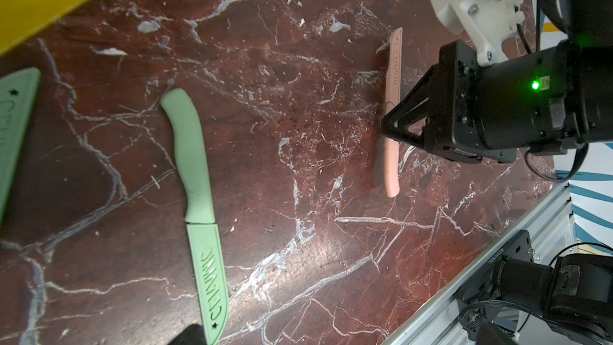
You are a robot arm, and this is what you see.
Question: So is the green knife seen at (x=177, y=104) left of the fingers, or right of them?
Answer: Left.

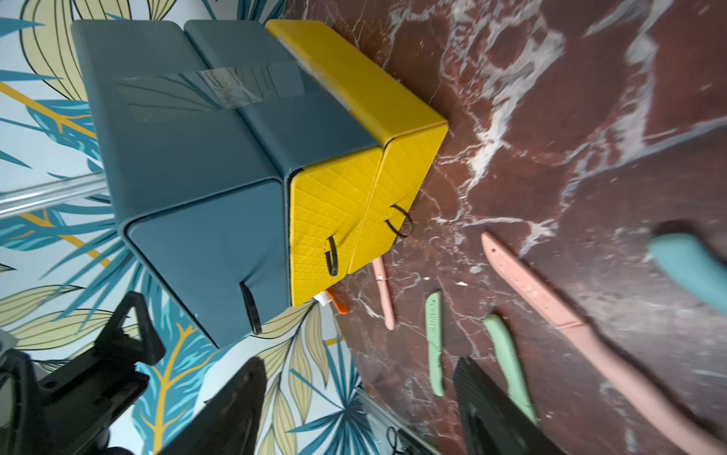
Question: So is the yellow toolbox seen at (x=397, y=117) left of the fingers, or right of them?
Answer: Right.

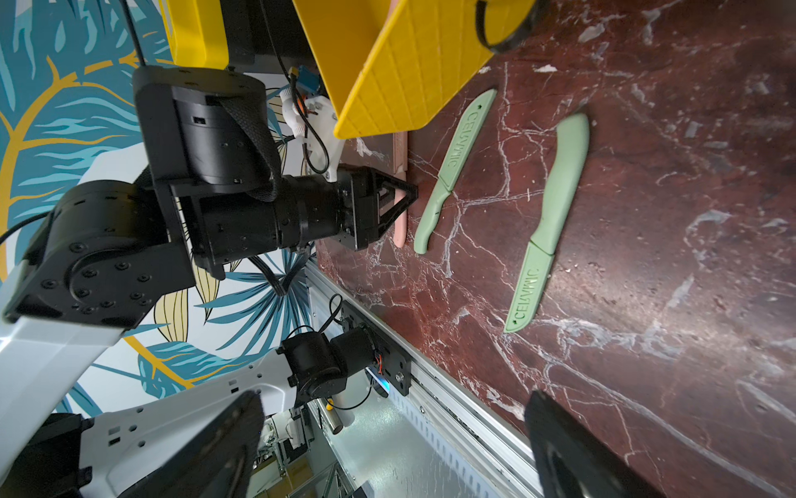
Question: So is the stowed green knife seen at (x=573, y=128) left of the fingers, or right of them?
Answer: Right.

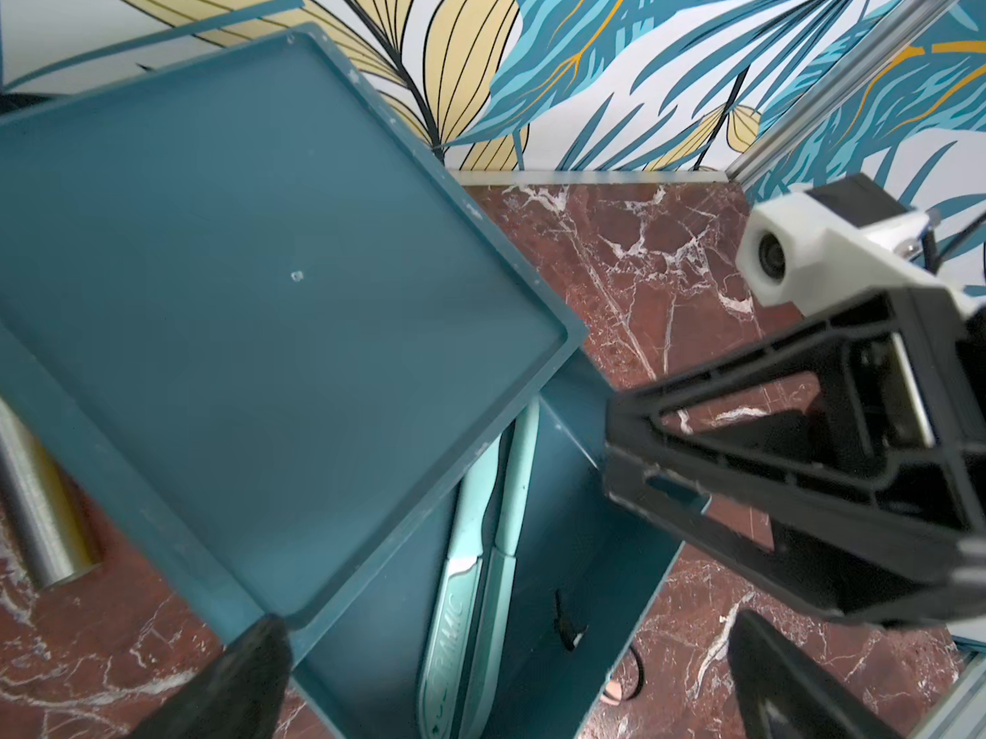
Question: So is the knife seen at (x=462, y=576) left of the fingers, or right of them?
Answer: Left.

